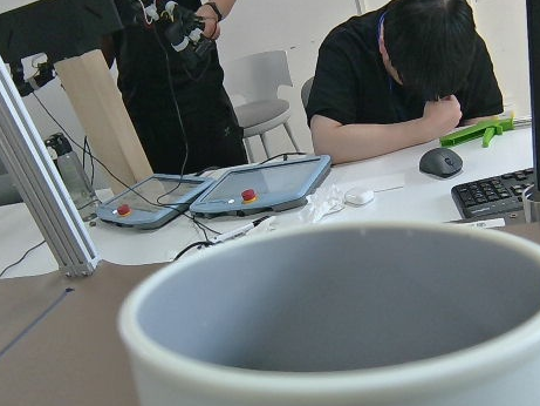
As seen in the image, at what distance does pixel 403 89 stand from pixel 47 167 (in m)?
0.866

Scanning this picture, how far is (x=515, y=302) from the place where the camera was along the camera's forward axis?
11.4 centimetres

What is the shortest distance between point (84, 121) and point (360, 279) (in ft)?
5.016

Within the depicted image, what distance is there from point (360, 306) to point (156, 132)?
1.752 m

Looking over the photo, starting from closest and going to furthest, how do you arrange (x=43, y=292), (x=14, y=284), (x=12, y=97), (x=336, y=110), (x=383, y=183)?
(x=12, y=97)
(x=43, y=292)
(x=14, y=284)
(x=383, y=183)
(x=336, y=110)

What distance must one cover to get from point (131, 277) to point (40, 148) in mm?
227

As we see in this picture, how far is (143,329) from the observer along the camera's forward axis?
0.322 feet

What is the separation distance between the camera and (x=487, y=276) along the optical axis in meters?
0.120

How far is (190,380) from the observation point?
2.91 inches

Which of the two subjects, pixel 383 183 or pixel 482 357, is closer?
pixel 482 357

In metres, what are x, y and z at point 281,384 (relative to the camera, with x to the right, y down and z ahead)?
(0.001, 0.023, 0.068)

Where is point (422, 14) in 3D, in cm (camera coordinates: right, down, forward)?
(31.7, -39.1, 112.5)

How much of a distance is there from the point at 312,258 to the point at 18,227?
5.612 feet

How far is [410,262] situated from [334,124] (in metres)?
1.191

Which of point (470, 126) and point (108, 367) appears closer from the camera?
point (108, 367)

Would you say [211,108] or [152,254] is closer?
[152,254]

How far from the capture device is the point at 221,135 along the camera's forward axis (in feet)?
6.127

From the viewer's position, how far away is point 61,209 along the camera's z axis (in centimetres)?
83.1

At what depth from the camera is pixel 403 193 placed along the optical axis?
3.473 feet

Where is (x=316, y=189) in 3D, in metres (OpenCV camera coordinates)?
(0.103, -0.030, 1.189)

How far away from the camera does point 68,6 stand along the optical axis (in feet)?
4.575

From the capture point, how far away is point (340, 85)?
4.359ft

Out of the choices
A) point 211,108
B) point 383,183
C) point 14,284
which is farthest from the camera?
point 211,108
